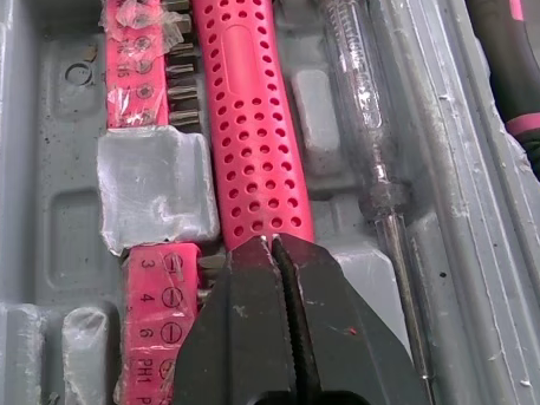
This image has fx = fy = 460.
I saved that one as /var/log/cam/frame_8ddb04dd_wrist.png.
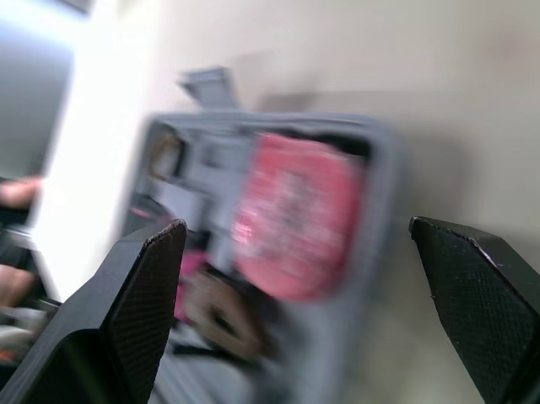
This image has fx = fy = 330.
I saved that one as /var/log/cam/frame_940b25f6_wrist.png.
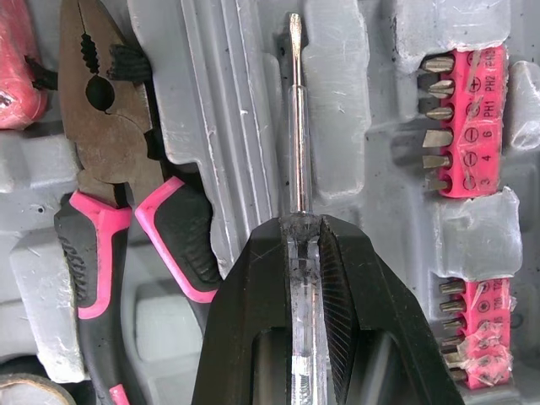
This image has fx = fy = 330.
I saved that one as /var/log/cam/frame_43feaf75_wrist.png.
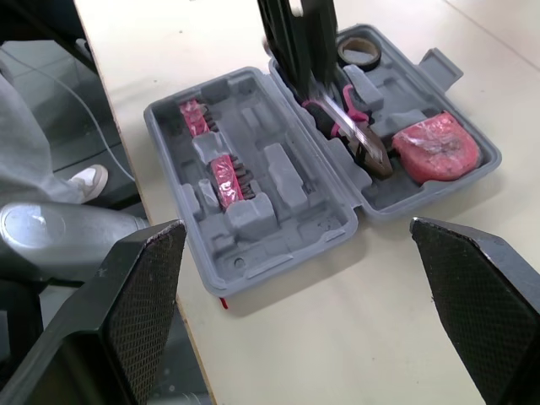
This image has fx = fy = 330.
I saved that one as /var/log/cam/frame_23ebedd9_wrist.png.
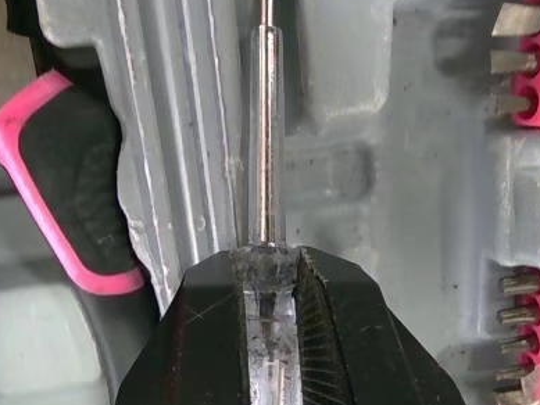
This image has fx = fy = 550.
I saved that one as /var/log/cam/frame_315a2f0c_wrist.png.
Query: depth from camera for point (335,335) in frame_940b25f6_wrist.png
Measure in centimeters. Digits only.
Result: 9.5
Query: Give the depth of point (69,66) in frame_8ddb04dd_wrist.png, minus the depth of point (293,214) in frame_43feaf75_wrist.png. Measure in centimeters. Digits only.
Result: 2.4
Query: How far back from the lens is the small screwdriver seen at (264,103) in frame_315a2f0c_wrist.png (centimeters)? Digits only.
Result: 10.2
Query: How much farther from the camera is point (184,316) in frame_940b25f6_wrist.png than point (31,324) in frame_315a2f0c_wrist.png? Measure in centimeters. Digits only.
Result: 3.1
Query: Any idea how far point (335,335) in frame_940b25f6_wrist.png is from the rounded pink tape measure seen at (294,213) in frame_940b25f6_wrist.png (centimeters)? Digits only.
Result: 3.8
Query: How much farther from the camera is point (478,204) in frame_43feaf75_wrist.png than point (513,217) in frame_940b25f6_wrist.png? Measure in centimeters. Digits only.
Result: 3.9
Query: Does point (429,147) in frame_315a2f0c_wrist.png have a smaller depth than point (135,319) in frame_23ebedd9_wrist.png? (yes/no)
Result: no
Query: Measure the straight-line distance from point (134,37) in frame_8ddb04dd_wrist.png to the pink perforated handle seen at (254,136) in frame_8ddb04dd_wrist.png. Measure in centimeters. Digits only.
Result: 4.2
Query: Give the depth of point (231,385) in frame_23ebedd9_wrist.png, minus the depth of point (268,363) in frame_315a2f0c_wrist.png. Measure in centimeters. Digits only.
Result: 11.5
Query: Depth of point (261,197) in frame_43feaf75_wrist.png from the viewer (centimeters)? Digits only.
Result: 10.7
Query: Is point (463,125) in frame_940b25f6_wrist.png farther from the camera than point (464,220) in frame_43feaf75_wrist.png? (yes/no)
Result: no
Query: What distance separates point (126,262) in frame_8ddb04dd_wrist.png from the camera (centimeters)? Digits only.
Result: 9.8
